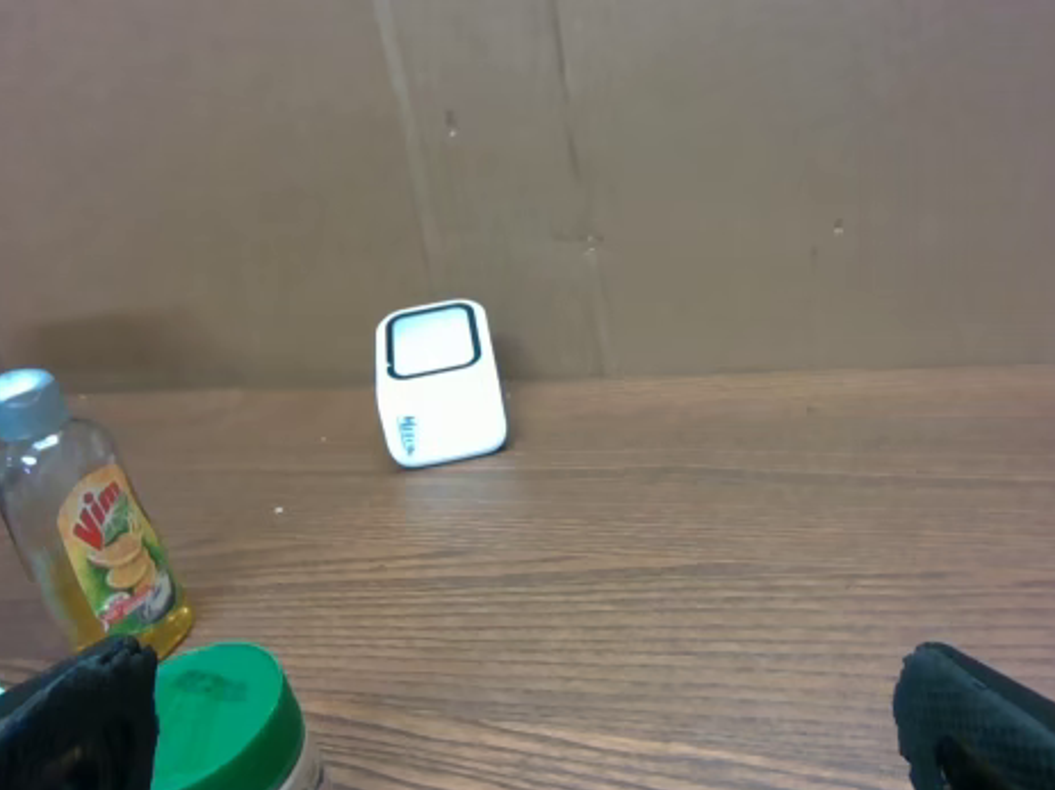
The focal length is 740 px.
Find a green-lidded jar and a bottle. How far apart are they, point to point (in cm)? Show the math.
Green-lidded jar: pixel (240, 763), depth ≈ 22.6 cm
Bottle: pixel (83, 533), depth ≈ 36.6 cm
Gap across the image ≈ 14.5 cm
Depth gap = 36.6 - 22.6 = 14.0 cm
Straight-line distance = √(gap across the image² + depth gap²) = √(14.5² + 14.0²) = 20.2 cm
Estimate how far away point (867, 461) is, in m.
0.468
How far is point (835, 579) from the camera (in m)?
0.374
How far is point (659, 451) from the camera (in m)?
0.518
